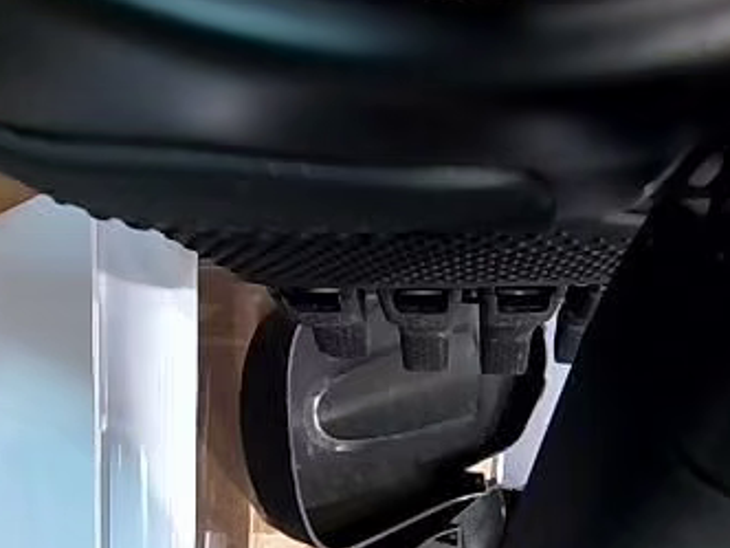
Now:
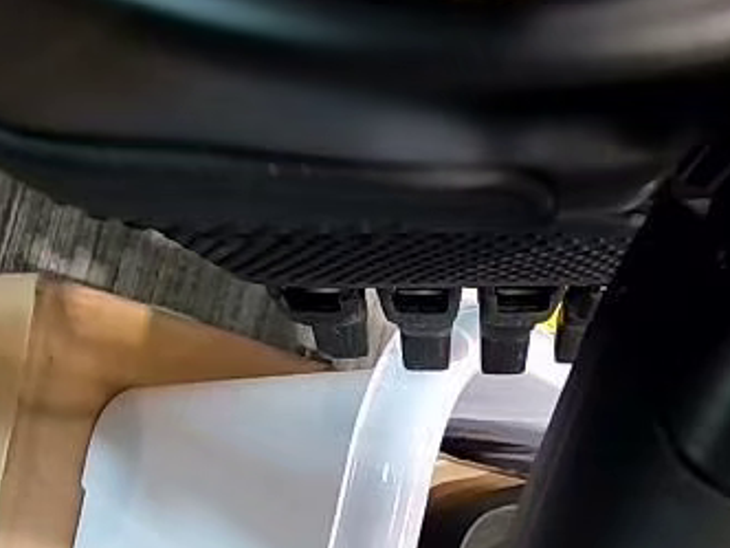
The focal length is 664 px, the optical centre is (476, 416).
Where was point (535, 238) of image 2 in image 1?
on the gripper
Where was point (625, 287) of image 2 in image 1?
on the gripper
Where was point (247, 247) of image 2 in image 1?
on the gripper
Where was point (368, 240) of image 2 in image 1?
on the gripper
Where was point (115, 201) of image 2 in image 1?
on the gripper
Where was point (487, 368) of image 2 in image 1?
on the gripper
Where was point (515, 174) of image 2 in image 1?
on the gripper
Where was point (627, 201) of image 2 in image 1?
on the gripper
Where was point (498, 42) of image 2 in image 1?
on the gripper
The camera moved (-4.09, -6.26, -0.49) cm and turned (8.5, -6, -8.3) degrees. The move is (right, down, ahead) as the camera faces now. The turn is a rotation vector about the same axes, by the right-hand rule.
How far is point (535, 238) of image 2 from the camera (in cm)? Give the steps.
In image 1: it moves with the camera, so can't triangulate
Depth by eye ≈ 8.8 cm
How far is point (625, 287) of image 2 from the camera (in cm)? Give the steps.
In image 1: it moves with the camera, so can't triangulate
Depth by eye ≈ 7.0 cm
